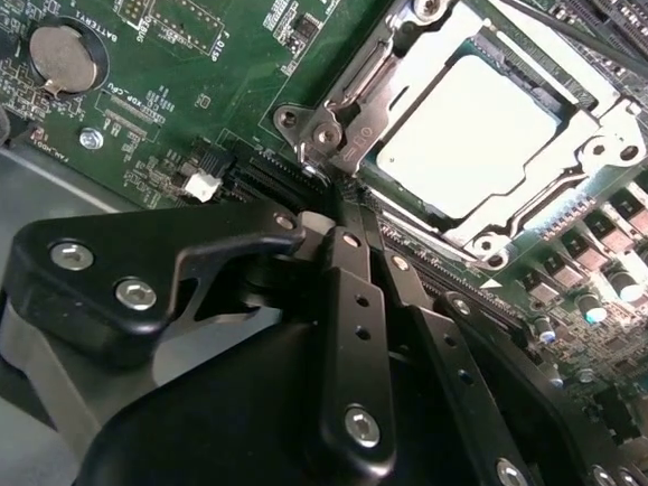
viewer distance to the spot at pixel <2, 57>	13.1 cm
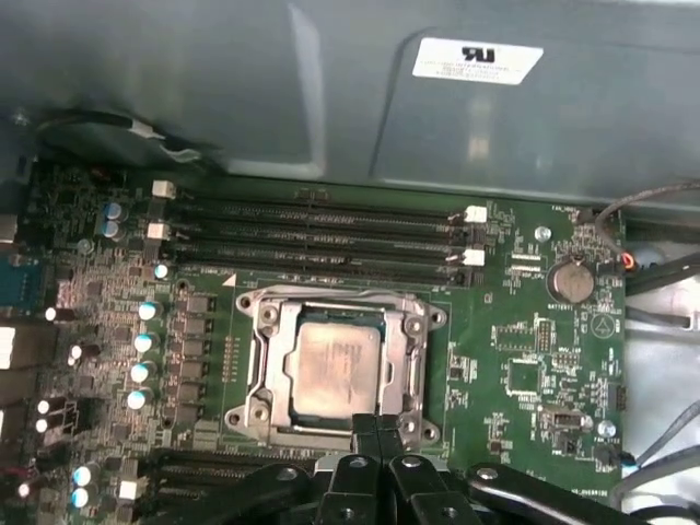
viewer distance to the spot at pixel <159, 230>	19.7 cm
